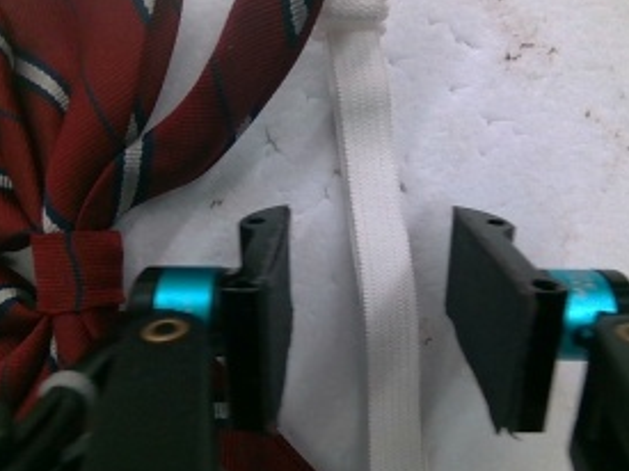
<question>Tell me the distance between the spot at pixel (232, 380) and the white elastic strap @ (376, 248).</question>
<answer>4.6 centimetres</answer>
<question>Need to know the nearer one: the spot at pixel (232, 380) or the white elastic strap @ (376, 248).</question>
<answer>The spot at pixel (232, 380)</answer>
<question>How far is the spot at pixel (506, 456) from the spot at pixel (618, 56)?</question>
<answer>9.5 centimetres</answer>
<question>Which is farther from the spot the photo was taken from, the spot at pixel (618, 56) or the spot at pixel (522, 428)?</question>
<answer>The spot at pixel (618, 56)</answer>
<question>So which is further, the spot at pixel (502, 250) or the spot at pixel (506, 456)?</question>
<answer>The spot at pixel (506, 456)</answer>
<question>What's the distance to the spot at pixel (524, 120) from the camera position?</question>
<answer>11.1 centimetres</answer>
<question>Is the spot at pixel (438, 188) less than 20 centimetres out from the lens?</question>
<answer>Yes</answer>
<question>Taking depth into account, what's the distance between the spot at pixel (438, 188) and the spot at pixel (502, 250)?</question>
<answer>3.7 centimetres</answer>
